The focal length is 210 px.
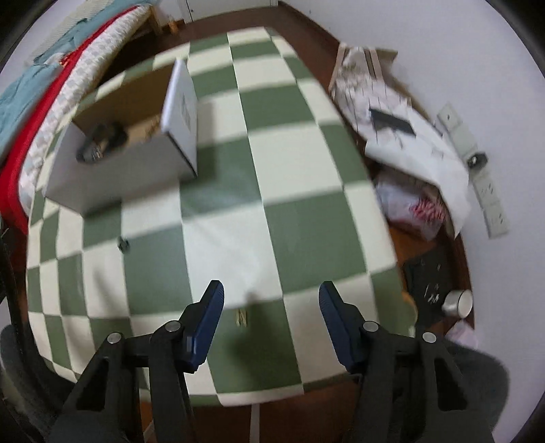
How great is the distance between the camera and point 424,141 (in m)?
0.457

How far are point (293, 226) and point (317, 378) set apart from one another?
13.5 centimetres

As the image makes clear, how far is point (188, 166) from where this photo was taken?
173 mm

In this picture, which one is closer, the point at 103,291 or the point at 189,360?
the point at 189,360

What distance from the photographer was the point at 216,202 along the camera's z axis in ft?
0.602

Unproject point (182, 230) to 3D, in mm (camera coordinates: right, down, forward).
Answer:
(-81, -1, 179)

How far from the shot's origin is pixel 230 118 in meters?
0.207

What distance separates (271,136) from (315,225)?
0.100 metres

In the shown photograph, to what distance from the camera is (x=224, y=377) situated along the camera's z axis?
0.147 m

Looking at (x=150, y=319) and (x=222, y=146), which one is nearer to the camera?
(x=150, y=319)

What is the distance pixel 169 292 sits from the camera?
166 mm

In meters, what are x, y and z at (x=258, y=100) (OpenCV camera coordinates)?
(-0.015, -0.155, 0.213)

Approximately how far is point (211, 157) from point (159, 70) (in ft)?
0.417

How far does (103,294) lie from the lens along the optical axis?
0.543 ft

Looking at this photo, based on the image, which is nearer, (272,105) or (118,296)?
(118,296)

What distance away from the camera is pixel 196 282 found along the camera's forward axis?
168 millimetres

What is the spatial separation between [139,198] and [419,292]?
2.455 ft

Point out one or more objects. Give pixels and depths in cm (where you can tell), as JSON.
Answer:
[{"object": "plastic bag", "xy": [415, 208], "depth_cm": 47.7}, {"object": "white cardboard box", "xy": [112, 180], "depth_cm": 15.4}, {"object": "power strip", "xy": [483, 184]}, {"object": "green-and-cream checked table", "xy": [273, 170], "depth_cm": 18.9}, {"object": "metal can", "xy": [457, 303]}]
